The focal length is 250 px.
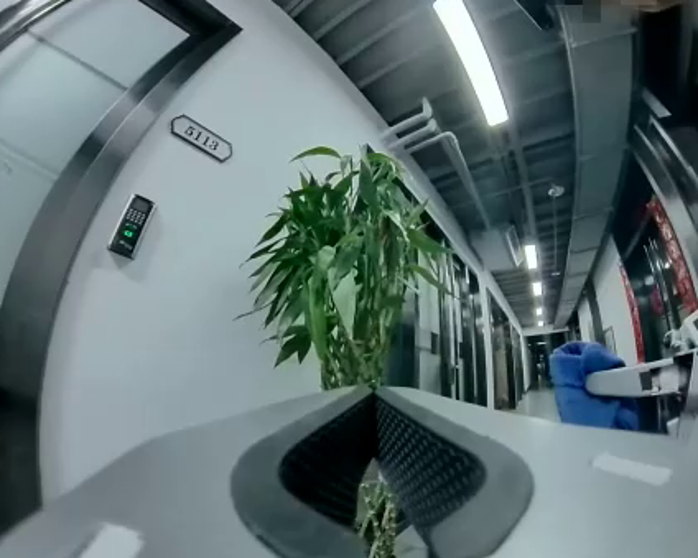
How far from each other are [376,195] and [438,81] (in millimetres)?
2003

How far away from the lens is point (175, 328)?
68.8 centimetres

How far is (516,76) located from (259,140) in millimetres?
2244

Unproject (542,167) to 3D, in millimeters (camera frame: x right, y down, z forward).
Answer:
(2276, -1315, 2276)

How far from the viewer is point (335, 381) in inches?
26.07

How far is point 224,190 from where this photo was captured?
0.88m

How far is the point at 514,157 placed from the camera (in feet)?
7.39

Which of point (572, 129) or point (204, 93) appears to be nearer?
point (204, 93)

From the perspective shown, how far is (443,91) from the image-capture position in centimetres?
182.2

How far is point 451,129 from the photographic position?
2159mm

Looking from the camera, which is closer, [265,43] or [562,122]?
[265,43]

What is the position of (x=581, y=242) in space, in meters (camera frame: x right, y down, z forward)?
(3.777, -0.551, 3.047)

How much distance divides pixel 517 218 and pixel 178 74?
4015mm

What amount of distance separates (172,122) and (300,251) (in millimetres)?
729

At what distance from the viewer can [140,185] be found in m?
0.65

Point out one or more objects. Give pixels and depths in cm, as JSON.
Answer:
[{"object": "plant", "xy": [336, 269], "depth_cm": 50.2}]

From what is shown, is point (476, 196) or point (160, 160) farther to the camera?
point (476, 196)

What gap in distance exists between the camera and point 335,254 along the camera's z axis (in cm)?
52.7
